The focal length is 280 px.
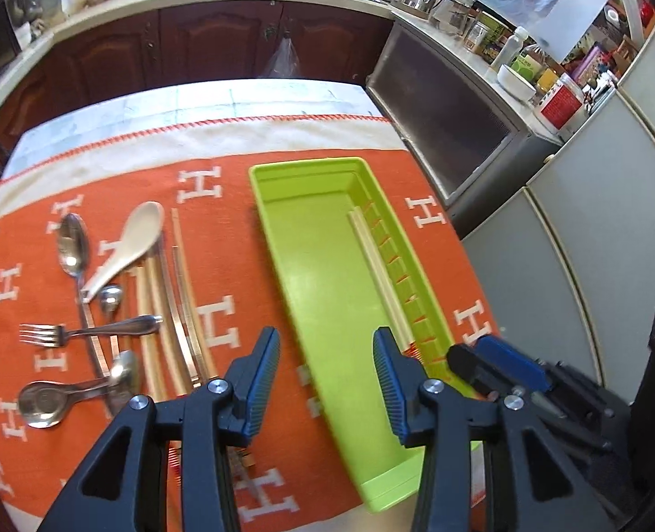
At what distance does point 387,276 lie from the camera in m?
0.27

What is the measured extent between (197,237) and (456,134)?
0.68 metres

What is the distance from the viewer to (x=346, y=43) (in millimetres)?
725

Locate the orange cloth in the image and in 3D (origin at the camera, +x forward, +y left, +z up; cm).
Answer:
(227, 192), at (26.6, 10.4, 7.6)

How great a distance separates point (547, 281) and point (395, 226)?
0.47 metres

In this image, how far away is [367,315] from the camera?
0.814ft

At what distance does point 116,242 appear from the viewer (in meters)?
0.21

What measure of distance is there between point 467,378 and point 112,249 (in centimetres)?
30.3

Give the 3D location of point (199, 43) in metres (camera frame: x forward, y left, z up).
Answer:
(0.554, 0.381, 0.658)

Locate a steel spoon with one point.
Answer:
(72, 246)

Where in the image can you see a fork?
(87, 333)

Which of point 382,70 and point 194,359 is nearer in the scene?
point 194,359

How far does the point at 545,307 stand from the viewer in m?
0.47

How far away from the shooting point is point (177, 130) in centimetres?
28.6

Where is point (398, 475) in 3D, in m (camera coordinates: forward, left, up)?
(0.182, -0.061, -0.181)

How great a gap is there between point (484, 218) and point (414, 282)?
0.61 meters

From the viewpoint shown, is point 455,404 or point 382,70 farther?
point 382,70

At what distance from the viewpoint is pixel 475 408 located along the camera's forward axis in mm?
70

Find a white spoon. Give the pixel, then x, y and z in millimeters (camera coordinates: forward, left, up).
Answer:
[126, 246], at (204, 185, 17)

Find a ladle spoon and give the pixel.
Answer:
(42, 403)

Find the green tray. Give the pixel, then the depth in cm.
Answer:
[308, 255], 25.9 cm

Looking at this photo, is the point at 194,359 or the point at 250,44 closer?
the point at 194,359

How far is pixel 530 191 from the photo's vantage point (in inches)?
18.80
